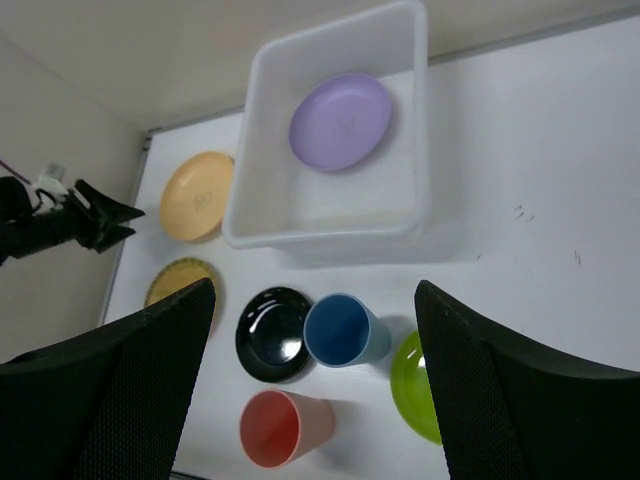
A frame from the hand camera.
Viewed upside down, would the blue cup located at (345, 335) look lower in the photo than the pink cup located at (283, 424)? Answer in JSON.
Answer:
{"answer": "yes"}
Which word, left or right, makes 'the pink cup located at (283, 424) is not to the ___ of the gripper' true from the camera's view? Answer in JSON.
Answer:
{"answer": "right"}
